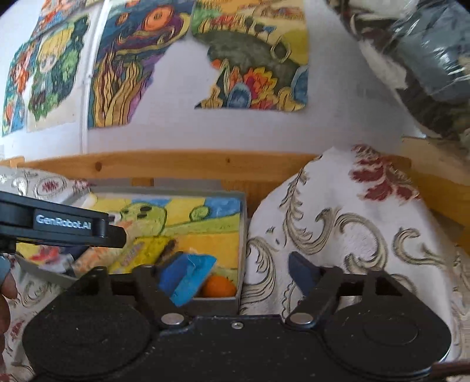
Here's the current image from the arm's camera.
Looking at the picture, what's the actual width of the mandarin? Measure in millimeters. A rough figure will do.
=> 31
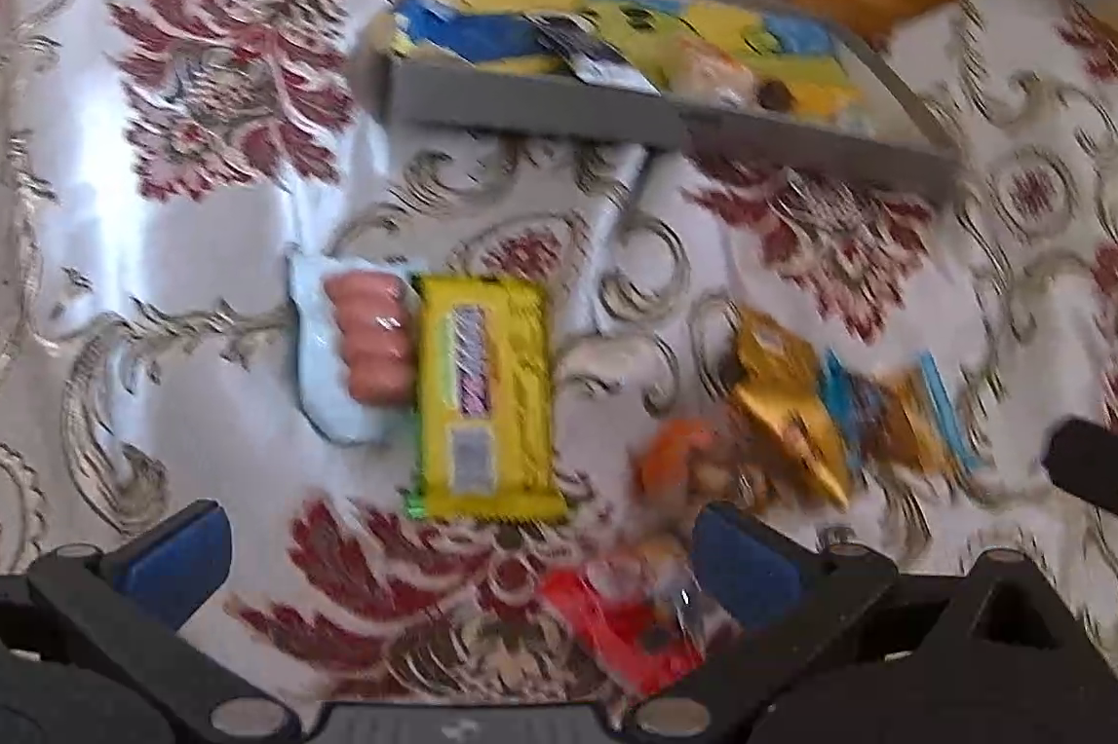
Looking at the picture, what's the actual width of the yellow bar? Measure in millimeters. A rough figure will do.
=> 54
